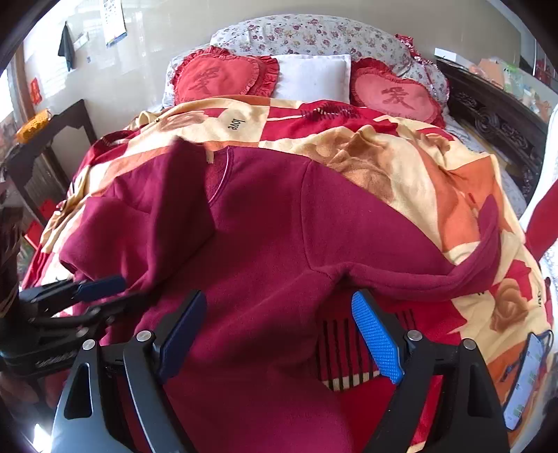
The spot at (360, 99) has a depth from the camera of 65.3 centimeters.
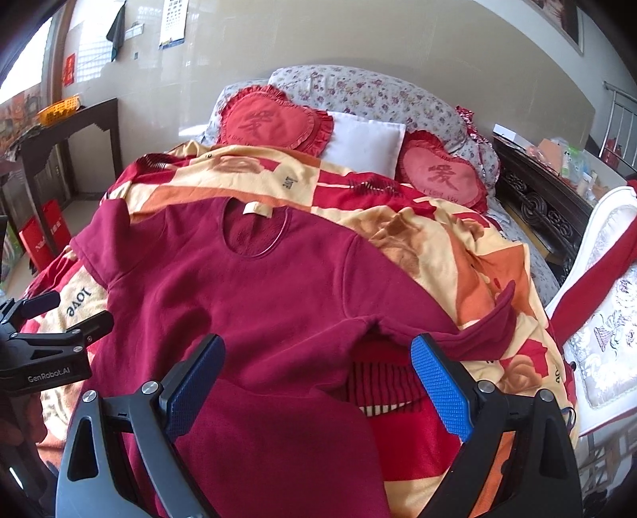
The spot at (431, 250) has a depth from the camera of 39.7 centimeters.
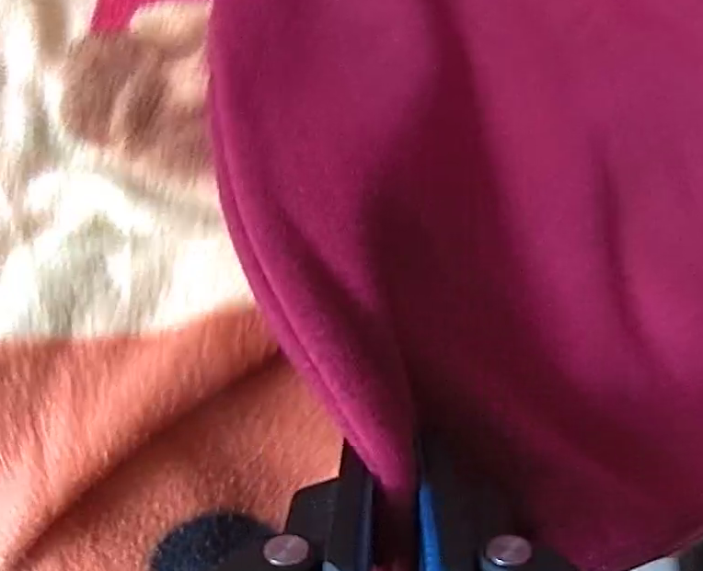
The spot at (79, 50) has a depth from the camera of 16.9 centimeters.
